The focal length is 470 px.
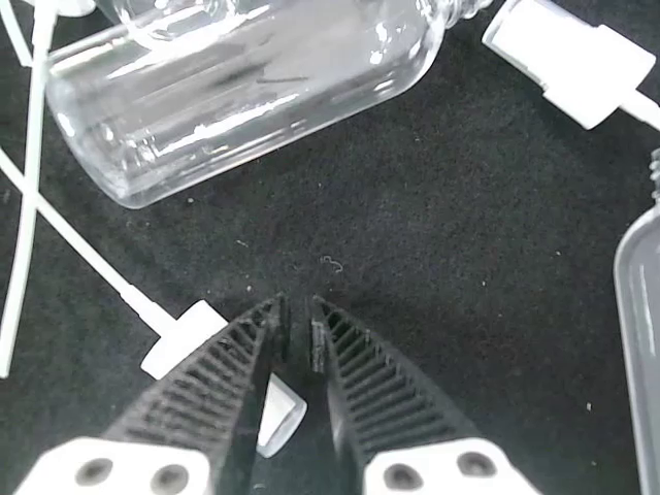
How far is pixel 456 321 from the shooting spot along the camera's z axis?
134 mm

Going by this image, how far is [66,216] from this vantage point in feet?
0.459

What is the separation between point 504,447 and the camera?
0.430ft

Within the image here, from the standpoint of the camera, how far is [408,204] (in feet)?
0.449

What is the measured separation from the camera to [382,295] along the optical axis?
0.135 m

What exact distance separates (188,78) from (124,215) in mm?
45

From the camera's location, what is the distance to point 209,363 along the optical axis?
0.335ft

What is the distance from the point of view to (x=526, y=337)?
13.3cm

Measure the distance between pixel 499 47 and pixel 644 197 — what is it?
0.060 m

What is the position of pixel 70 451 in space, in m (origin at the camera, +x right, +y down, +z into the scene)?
(-0.041, 0.034, 0.076)

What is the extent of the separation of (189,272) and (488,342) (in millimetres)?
88

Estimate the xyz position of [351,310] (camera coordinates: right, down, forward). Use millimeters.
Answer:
(8, 20, 135)

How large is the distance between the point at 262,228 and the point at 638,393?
11.4 centimetres

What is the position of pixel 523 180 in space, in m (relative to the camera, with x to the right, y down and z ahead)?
(0.058, -0.018, 0.137)

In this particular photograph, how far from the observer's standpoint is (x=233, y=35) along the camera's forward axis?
12.3 cm

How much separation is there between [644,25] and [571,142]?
44mm

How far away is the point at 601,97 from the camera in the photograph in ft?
0.406

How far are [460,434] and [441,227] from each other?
0.065 metres
